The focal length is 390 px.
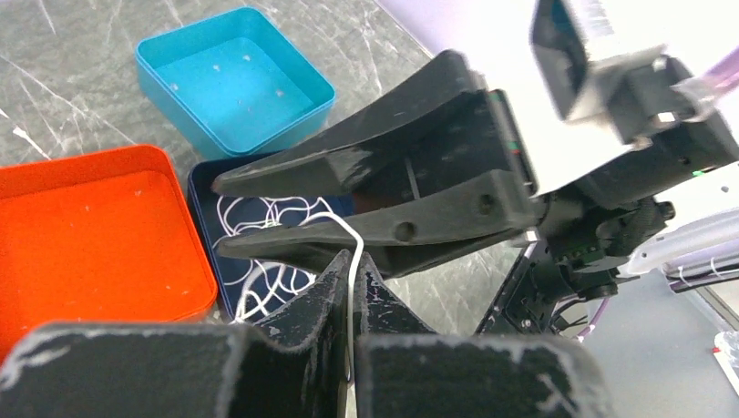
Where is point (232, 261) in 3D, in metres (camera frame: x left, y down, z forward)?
(0.153, 0.059, 0.440)

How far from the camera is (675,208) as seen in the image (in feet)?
0.832

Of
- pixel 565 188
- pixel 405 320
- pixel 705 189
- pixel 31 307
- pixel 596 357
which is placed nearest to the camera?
pixel 405 320

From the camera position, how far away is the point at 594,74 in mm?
119

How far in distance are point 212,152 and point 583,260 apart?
1.301 feet

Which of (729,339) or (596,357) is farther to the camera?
(729,339)

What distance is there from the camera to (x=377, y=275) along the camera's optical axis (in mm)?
114

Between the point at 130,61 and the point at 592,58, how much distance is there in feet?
1.814

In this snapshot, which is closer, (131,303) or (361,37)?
(131,303)

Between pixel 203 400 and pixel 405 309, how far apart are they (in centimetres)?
6.4

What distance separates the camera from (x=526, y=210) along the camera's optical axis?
140mm

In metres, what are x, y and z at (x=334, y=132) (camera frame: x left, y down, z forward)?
(0.015, -0.034, 0.173)

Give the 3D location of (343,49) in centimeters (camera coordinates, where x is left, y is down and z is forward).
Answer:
(4.3, -27.0, 66.6)

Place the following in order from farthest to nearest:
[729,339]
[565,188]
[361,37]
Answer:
[729,339], [361,37], [565,188]

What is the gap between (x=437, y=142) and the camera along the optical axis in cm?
17.3

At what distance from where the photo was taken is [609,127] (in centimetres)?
14.0

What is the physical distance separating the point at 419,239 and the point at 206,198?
0.371 m

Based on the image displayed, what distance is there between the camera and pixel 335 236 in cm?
16.0

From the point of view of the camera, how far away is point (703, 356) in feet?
2.309

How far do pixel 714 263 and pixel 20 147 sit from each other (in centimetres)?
104.7

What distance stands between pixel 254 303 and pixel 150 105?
0.280 m

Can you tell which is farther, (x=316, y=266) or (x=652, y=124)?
(x=316, y=266)

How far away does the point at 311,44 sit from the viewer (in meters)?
0.641
